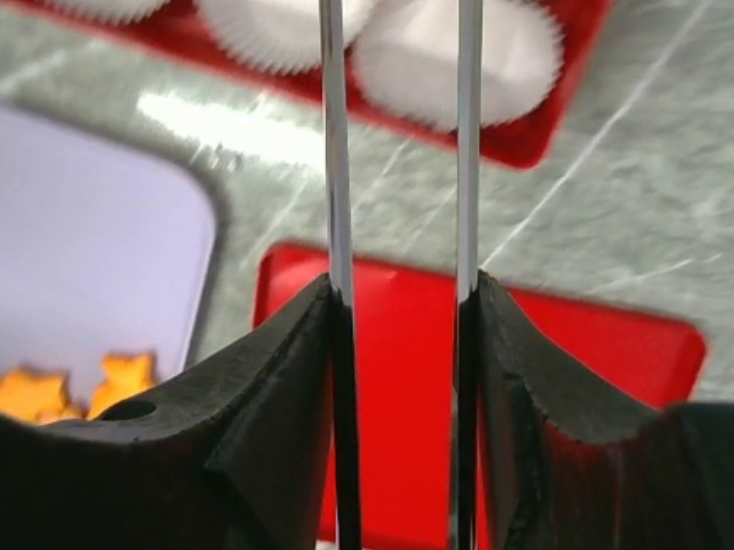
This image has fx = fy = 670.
Q1. To centre the tray @ (647,353) in the next shot, should the wrist yaw right or left? Return JSON.
A1. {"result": "right"}

Q2. If this image were split down the middle into two tiles, which tile would lack the part of the tray @ (647,353), left or right? Return JSON.
A2. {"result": "left"}

